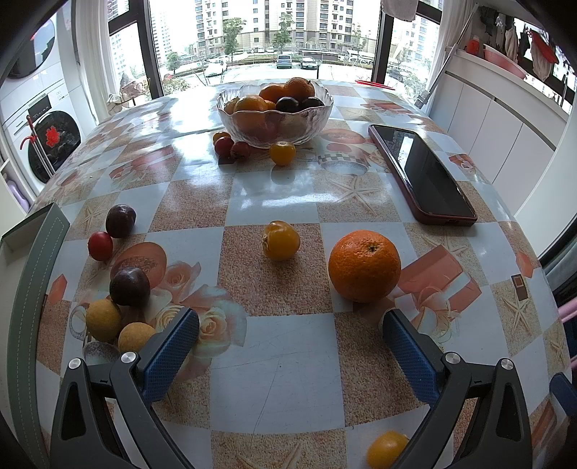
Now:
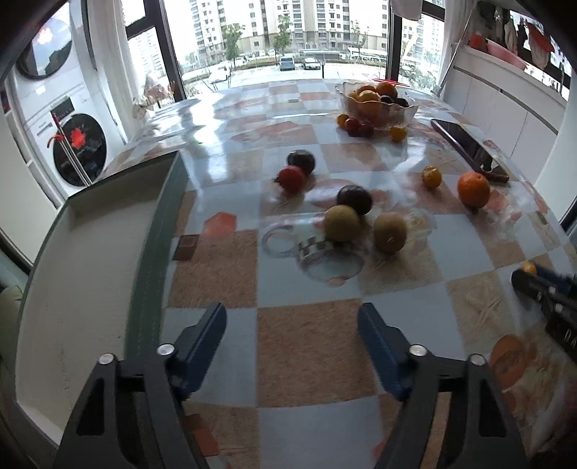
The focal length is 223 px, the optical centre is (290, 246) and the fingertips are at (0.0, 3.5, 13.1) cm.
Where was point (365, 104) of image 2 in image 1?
[236, 115]
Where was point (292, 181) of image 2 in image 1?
[99, 250]
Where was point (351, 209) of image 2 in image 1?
[108, 304]
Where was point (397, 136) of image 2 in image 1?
[280, 158]
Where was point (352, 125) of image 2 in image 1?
[222, 146]
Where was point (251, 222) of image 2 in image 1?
[71, 293]
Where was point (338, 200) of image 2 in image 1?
[112, 288]
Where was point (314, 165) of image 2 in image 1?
[132, 224]
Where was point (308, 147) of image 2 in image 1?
[152, 189]
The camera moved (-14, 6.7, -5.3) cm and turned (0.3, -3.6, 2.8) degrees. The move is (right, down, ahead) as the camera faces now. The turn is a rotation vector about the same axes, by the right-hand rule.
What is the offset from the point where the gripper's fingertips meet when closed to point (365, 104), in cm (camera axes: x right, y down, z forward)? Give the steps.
In image 1: (236, 115)
Lens distortion: too large to triangulate
Estimated depth ≈ 23.0 cm
Right of the camera ≈ 9.7 cm
Down from the camera ≈ -18.2 cm
From the fingertips = (right, down, depth) - fingertips = (9.7, -18.2, 23.0) - (0.0, 3.5, 13.1) = (9.7, -21.7, 9.9) cm
If I closed now, would that point be between the fingertips? no
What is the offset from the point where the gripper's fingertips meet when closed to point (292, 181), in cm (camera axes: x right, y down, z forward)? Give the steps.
In image 1: (99, 250)
Lens distortion: too large to triangulate
Estimated depth ≈ 18.2 cm
Right of the camera ≈ 0.2 cm
Down from the camera ≈ -5.5 cm
From the fingertips = (right, down, depth) - fingertips = (0.2, -5.5, 18.2) - (0.0, 3.5, 13.1) = (0.2, -9.0, 5.1) cm
If I closed now, would that point be between the fingertips? no
